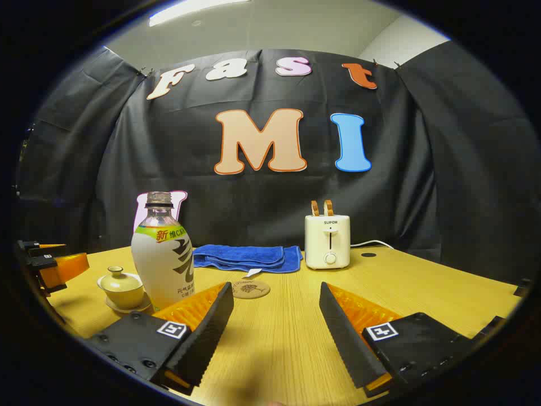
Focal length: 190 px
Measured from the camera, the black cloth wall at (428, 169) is 573 millimetres away.
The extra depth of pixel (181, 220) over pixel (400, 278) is 425 millimetres.
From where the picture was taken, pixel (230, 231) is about 747 millimetres away.
